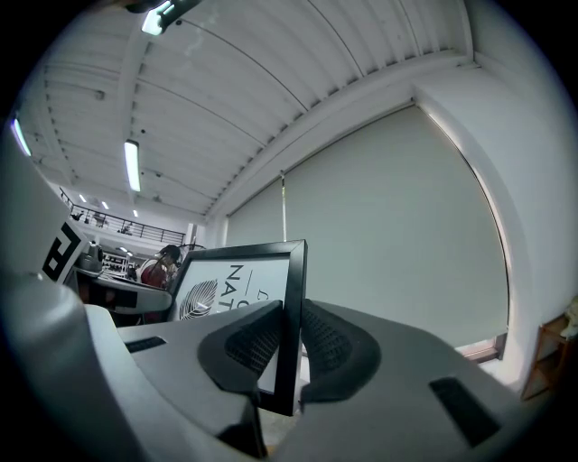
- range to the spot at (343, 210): 1.26m
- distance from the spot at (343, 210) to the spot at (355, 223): 0.18m
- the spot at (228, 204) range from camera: 3.02m
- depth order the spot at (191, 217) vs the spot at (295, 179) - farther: The spot at (191, 217)
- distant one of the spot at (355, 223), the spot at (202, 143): The spot at (202, 143)
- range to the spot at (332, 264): 1.21m
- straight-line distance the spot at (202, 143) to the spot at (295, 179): 1.67m
